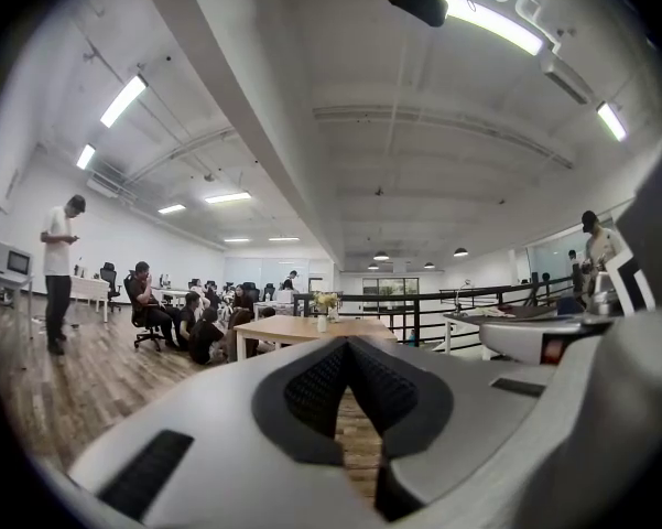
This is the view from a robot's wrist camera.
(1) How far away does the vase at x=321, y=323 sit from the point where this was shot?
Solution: 1.30 meters
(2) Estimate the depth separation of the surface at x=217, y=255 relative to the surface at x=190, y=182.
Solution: 3.29 meters
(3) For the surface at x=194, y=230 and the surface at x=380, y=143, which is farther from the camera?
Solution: The surface at x=194, y=230
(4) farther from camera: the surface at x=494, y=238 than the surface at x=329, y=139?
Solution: Yep
